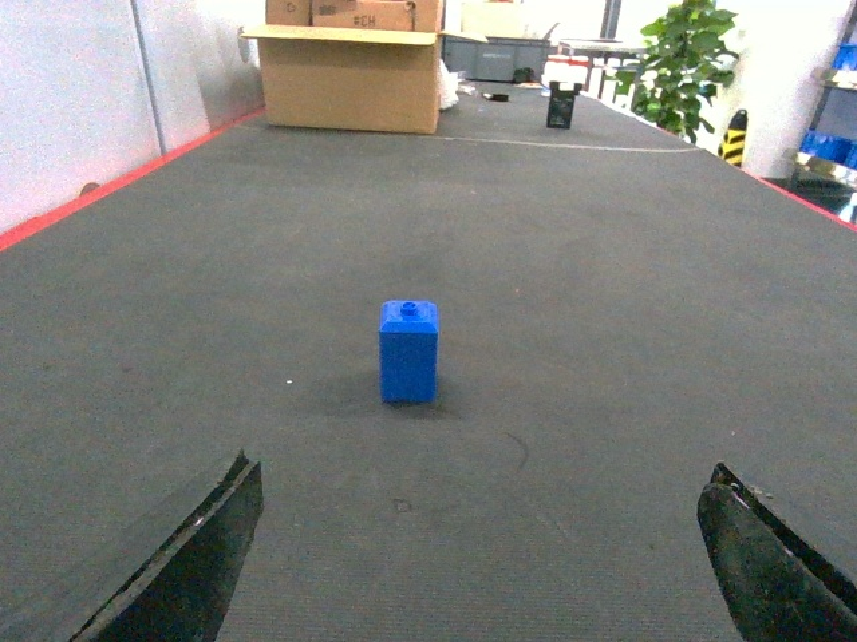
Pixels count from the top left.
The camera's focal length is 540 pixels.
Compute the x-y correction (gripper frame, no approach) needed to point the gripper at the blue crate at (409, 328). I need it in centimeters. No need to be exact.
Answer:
Go 3 cm to the left and 14 cm down.
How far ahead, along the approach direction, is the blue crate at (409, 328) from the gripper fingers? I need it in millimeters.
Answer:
Roughly 289 mm ahead of the tips.
